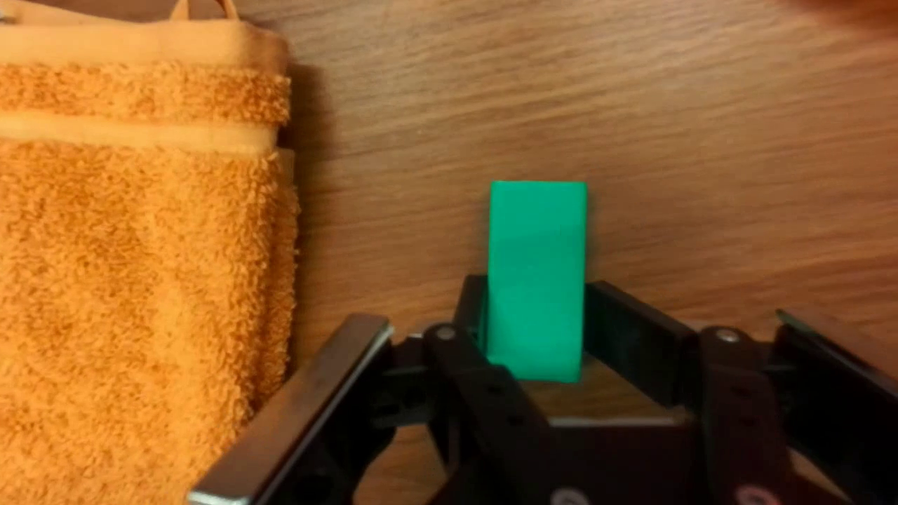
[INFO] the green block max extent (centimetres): 6.3
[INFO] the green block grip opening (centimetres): 3.0
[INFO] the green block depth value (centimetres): 16.4
